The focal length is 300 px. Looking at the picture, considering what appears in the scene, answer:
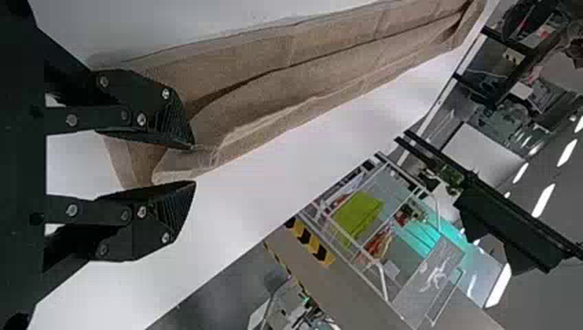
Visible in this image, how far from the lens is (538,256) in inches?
78.96

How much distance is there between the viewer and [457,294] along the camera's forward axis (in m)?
2.383

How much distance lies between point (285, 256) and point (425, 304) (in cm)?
143.7

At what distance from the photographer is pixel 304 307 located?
28.413 ft

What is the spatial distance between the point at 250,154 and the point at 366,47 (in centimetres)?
22.9

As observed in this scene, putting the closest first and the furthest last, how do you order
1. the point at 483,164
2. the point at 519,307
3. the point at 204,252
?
the point at 204,252 < the point at 519,307 < the point at 483,164

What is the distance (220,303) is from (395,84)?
13.306 feet

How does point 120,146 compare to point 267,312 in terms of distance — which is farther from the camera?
point 267,312

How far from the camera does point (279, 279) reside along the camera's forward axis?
5.891m

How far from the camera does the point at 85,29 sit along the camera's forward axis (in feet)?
0.642

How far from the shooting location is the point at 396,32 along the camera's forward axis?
491 millimetres

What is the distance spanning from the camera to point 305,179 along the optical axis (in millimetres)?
657

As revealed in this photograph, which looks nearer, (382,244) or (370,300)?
(382,244)

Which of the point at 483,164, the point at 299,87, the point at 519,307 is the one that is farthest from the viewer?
the point at 483,164

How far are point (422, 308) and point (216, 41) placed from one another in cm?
205.7

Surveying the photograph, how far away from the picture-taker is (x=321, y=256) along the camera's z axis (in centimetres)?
244.9

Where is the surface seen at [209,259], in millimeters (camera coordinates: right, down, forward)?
(-163, 180, 560)

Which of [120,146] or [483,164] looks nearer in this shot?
[120,146]

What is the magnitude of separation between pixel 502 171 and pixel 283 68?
1160.0 cm

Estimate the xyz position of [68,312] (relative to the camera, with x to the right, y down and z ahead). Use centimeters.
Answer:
(-27.6, 18.1, 35.9)

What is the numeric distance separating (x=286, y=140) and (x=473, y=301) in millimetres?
2629

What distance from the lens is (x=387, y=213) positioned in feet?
6.620

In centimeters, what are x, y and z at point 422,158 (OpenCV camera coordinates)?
(113.9, -4.5, 267.7)
